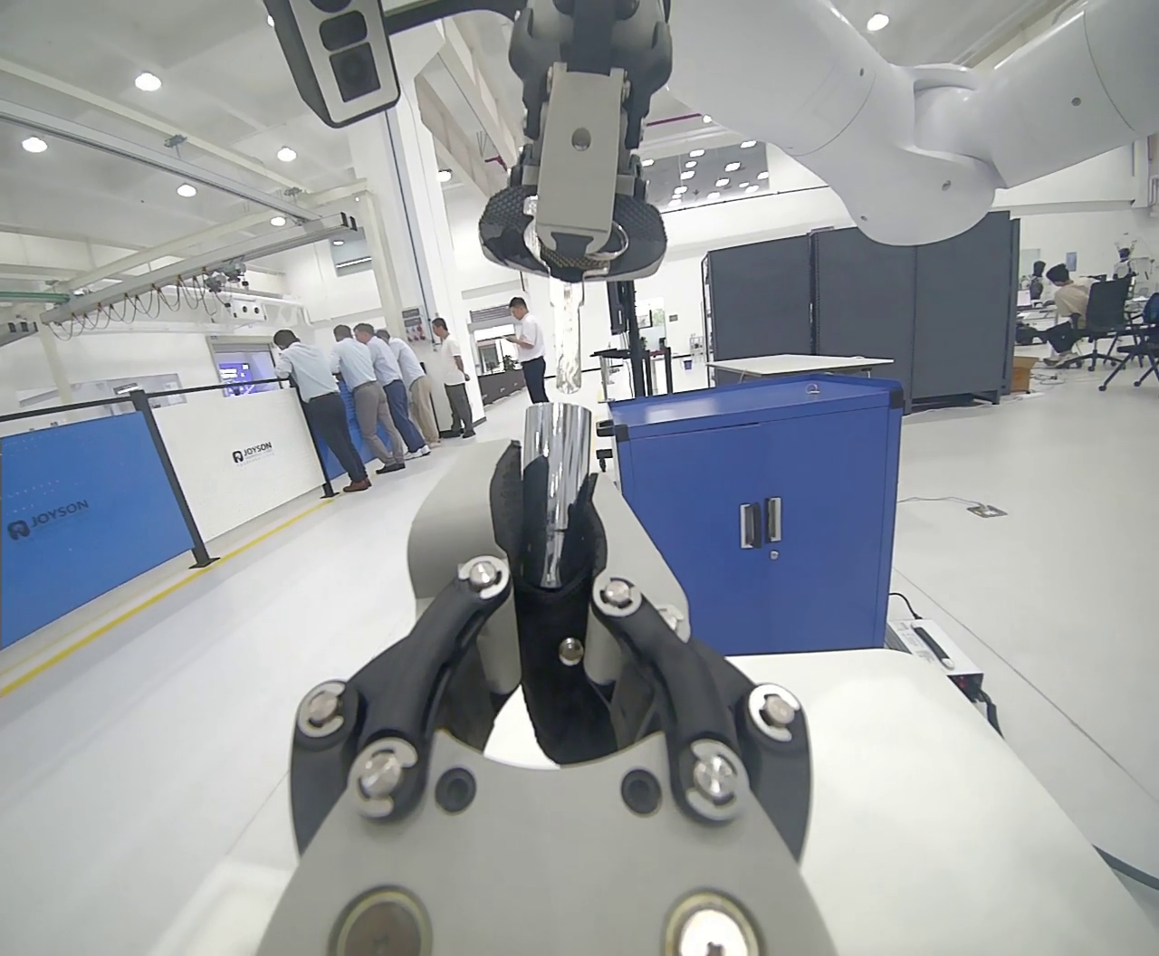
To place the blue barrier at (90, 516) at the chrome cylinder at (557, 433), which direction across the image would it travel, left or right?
right

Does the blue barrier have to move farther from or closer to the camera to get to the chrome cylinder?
closer

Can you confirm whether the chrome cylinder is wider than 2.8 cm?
no

